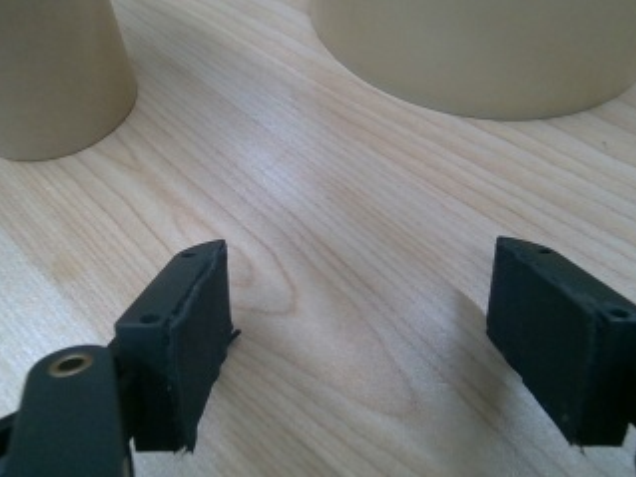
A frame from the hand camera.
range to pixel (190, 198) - 12.6 centimeters
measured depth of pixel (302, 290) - 11.1 centimeters
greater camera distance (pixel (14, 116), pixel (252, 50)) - Pixel (252, 50)
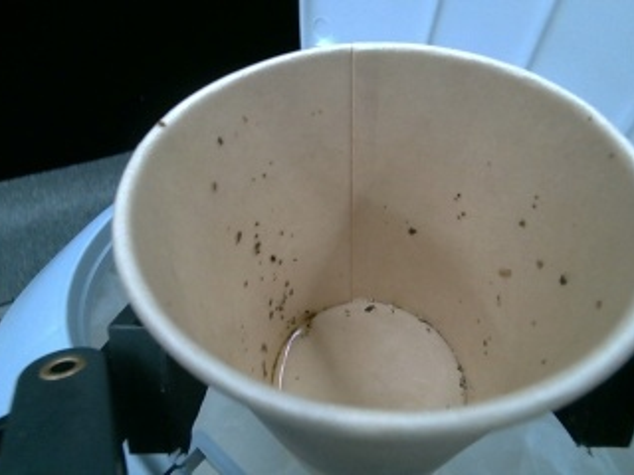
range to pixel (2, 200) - 132.7 centimeters
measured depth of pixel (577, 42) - 11.5 centimeters
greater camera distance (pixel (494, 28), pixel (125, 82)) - Pixel (125, 82)
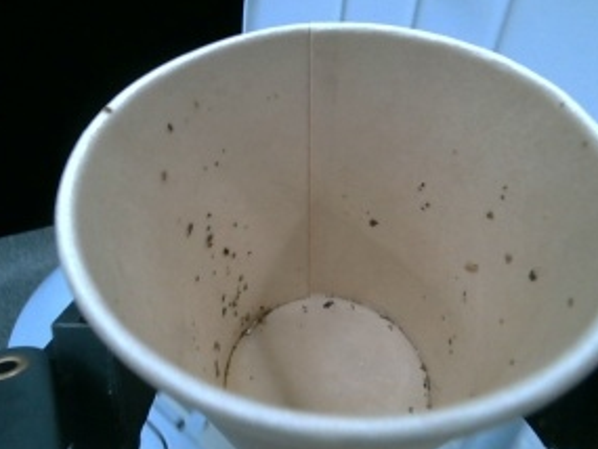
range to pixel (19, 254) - 139.9 centimeters
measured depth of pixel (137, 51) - 119.6 centimeters
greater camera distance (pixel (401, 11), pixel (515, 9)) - Pixel (401, 11)
